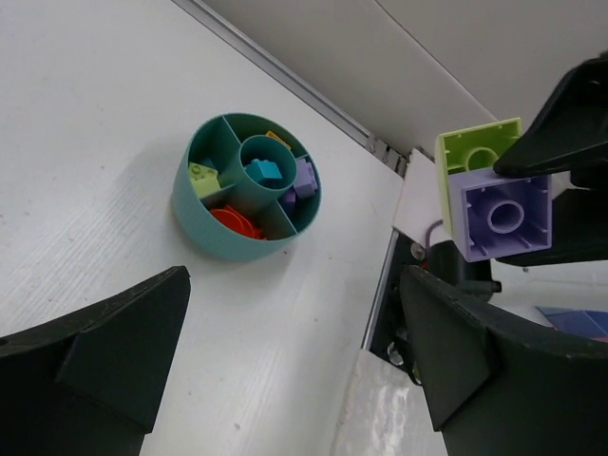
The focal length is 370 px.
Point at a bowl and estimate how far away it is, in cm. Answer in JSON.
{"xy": [204, 233], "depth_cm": 36.9}
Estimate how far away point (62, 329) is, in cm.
8.4
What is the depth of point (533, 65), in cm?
54.5
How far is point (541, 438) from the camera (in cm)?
6.4
